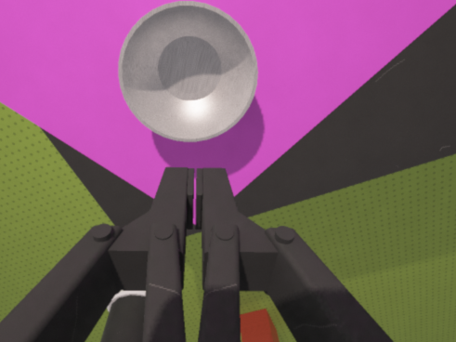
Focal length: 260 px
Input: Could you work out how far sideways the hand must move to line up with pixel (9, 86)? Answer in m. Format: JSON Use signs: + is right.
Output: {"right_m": -0.188}
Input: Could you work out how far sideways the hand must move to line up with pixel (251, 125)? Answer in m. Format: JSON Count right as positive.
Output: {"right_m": 0.058}
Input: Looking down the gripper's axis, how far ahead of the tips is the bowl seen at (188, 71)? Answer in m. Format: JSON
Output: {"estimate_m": 0.178}
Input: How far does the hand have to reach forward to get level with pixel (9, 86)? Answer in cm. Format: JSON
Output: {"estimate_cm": 18.1}
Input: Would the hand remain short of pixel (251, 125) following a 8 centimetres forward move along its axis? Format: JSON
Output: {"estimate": true}
